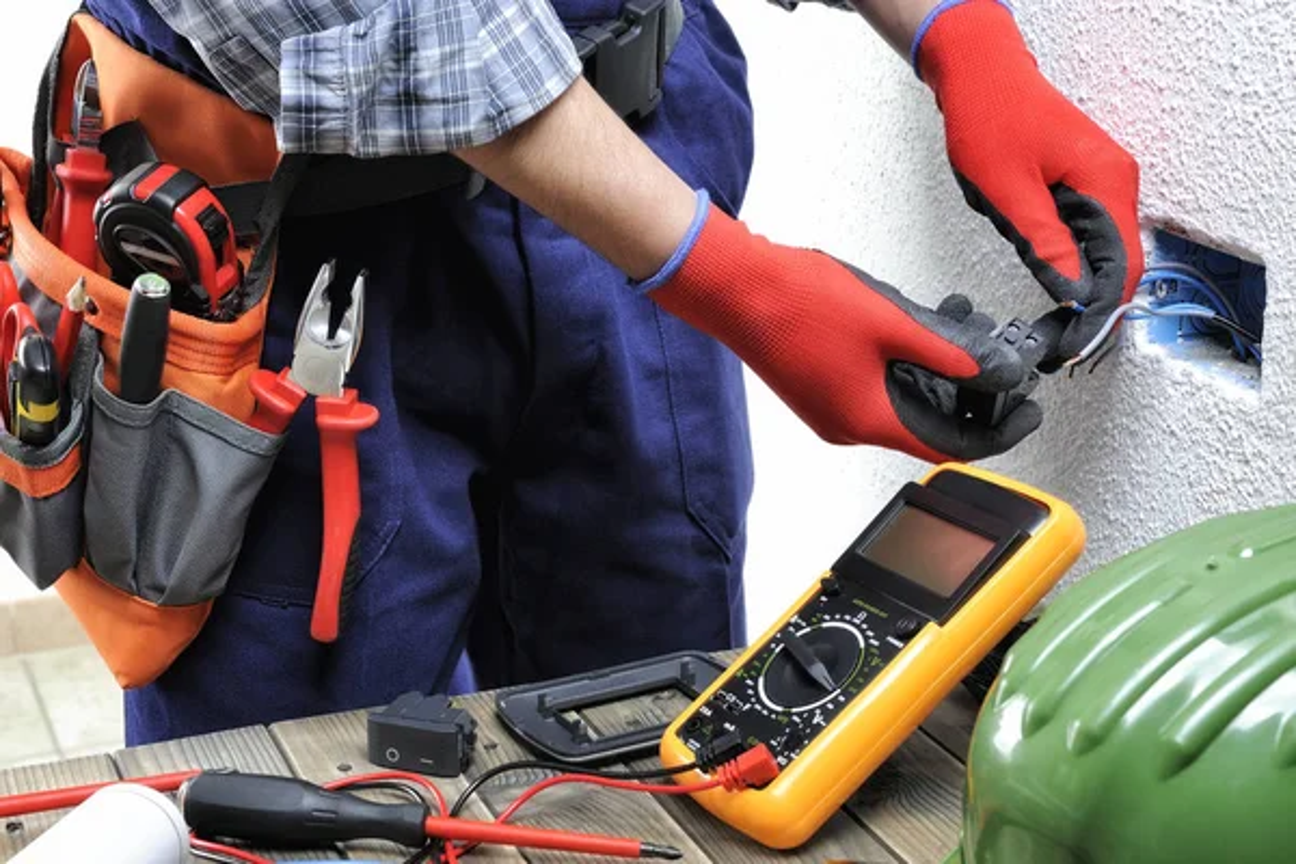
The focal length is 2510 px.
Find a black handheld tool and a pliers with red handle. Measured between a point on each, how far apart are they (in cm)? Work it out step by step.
Black handheld tool: pixel (292, 813), depth ≈ 100.0 cm
Pliers with red handle: pixel (331, 422), depth ≈ 114.5 cm
Difference in the image plane ≈ 15.7 cm
Depth difference = 114.5 − 100.0 = 14.5 cm
Straight-line distance = √(difference in the image plane² + depth difference²) = √(15.7² + 14.5²) = 21.4 cm
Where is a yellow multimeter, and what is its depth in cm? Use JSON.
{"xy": [873, 646], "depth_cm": 105.2}
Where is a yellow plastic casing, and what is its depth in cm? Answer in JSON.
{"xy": [893, 685], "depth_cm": 103.3}
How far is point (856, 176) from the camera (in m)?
1.483
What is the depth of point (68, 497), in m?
1.176
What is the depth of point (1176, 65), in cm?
116.7
